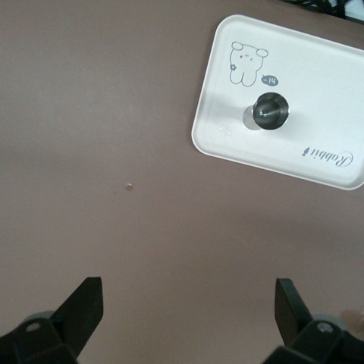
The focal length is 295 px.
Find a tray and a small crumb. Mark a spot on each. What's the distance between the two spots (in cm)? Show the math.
Tray: at (224, 129), depth ≈ 48.8 cm
Small crumb: at (128, 187), depth ≈ 50.0 cm
Offset across the image ≈ 18.9 cm
Depth offset = 50.0 - 48.8 = 1.2 cm
Straight-line distance = √(offset across the image² + depth offset²) = √(18.9² + 1.2²) = 18.9 cm
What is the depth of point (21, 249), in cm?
51.2
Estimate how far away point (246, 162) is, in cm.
49.8
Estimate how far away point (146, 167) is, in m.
0.50
